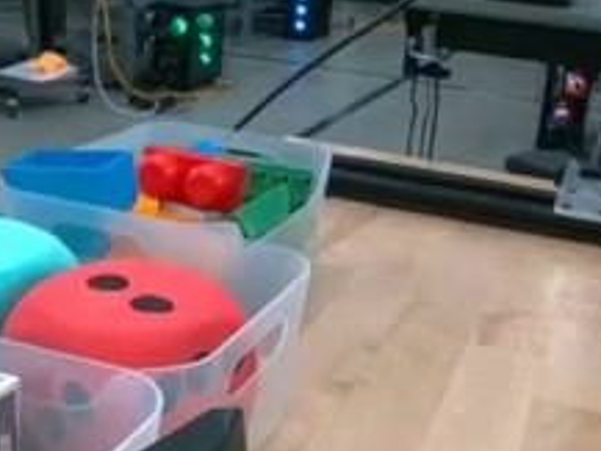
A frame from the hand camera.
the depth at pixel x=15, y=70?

Judging by eye, pixel x=15, y=70 is 364 cm from the camera.

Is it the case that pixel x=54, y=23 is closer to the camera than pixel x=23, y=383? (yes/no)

no

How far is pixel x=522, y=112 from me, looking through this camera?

Pixel x=522, y=112 sits 318 cm from the camera.

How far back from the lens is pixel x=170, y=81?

Pixel x=170, y=81 has a depth from the camera of 383 cm.

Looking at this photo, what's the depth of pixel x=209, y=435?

From the lens, pixel x=209, y=435 is about 10 cm away.

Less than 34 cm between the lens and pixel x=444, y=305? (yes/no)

no

